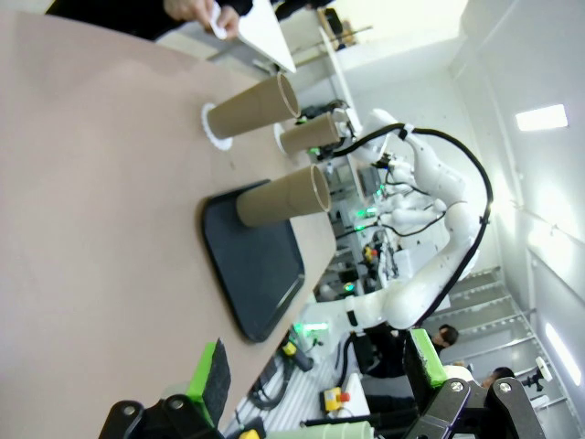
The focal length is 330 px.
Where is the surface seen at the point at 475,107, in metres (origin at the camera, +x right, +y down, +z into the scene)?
(2.542, -1.633, 3.960)

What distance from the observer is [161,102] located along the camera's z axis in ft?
1.563

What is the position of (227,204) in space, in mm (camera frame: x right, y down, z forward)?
(-117, -36, 583)

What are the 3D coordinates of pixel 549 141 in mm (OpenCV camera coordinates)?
(2525, -822, 2507)

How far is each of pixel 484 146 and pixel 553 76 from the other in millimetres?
2156

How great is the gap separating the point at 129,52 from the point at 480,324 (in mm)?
4813

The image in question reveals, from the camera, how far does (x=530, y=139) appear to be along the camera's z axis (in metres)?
2.873

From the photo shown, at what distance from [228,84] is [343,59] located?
3358 mm

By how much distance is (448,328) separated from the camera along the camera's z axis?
2.952 m

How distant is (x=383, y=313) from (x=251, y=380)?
2.023 ft

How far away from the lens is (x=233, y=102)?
0.568 metres

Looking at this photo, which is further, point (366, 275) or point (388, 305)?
point (366, 275)

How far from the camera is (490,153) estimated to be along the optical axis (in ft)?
13.211

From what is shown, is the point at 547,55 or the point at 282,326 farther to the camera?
the point at 547,55

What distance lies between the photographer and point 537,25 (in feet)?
6.255

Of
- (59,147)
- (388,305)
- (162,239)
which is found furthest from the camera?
(388,305)

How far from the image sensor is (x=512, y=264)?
4.179m

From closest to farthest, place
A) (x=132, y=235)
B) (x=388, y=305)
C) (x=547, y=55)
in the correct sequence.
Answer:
1. (x=132, y=235)
2. (x=388, y=305)
3. (x=547, y=55)

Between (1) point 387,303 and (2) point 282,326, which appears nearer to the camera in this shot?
(2) point 282,326

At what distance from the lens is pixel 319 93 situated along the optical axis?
3901 millimetres

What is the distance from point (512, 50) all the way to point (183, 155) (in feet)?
11.595

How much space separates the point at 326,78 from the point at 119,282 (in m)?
3.801

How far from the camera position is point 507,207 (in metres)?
3.944
